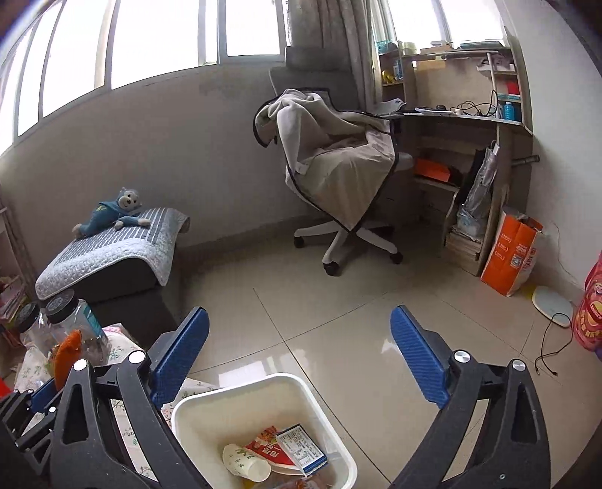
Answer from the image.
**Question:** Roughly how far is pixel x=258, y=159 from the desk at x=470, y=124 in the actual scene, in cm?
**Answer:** 115.6 cm

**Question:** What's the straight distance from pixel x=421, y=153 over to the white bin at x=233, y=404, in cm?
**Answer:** 149.1 cm

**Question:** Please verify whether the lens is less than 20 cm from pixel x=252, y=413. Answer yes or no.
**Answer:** no

